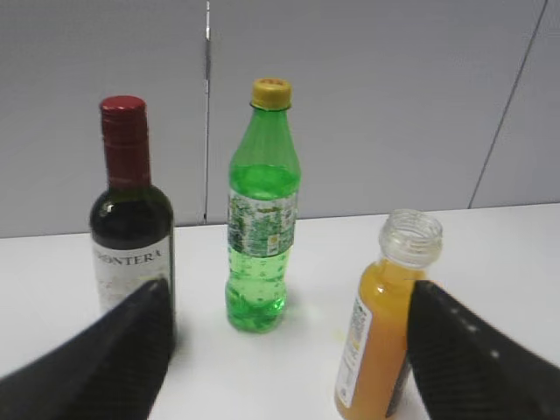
How far apart are the jaw tips and the green bottle near 263,211? (Unit: inches) Answer in a sentence.
=> The gap from the gripper tips to the green bottle near 263,211 is around 9.5 in.
The wine bottle near 132,220, left of the hand or right of it? Answer in a sentence.
=> The side of the gripper that the wine bottle near 132,220 is on is the left.
find the forward offset of the wine bottle near 132,220 from the fingertips along the tool axis
(Unit: inches) Answer in a sentence.
=> The along-axis distance from the fingertips to the wine bottle near 132,220 works out to 7.7 in.
